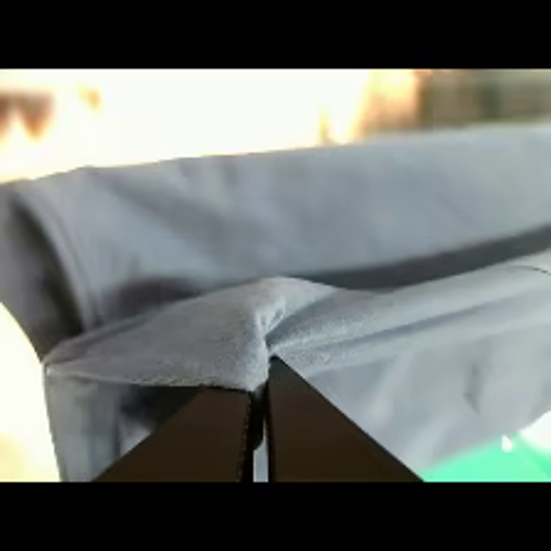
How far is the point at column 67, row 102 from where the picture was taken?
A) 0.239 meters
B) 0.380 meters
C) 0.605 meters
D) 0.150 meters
A
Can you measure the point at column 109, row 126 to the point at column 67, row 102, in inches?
0.7 inches
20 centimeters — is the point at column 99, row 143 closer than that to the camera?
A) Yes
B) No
B
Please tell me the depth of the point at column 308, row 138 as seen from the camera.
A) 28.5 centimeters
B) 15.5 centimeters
A
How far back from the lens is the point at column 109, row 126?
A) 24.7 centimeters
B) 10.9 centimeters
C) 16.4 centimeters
A
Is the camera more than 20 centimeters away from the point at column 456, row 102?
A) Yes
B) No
A
